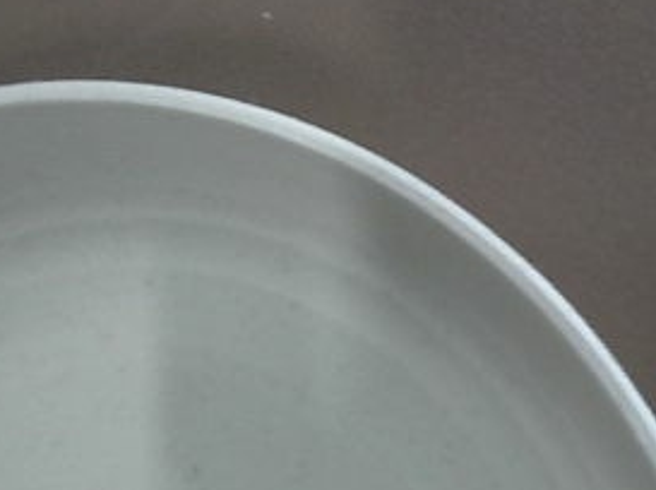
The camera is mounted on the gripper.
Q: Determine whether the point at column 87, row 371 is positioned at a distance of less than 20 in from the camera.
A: yes
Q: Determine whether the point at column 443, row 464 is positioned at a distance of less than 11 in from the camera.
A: yes
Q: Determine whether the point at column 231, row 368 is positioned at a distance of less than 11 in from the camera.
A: yes
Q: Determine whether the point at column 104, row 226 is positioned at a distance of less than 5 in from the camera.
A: no
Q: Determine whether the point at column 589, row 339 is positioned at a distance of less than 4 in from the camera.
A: no
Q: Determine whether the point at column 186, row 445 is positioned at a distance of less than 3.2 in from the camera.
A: no
